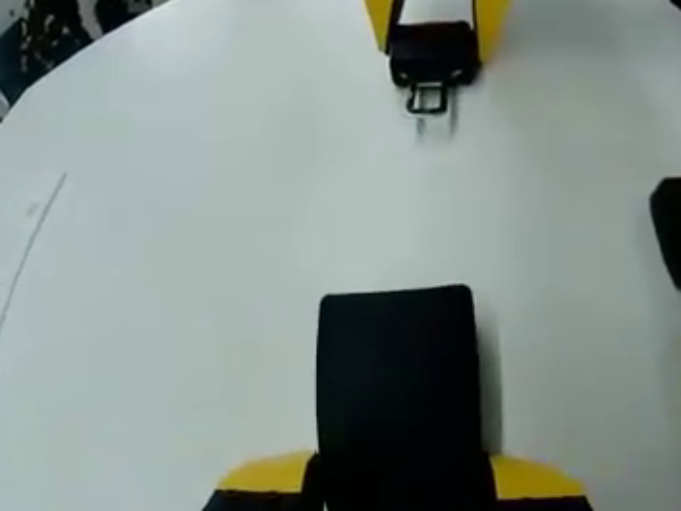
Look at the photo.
Estimate how far pixel (157, 83) lies from pixel (465, 170) in the physical scene. I need it in metres. Number only.
0.316
Which is farther from the spot the photo was taken from, pixel (465, 170) or pixel (157, 83)?
pixel (157, 83)
Depth reading at pixel (344, 120)? I need it in metres. Number only.
0.229
What distance is pixel (440, 80) from the camera at? I need it in metres. Number only.
0.210
Depth of pixel (585, 58) from the viewer? I need it in metres. Number only.
0.210
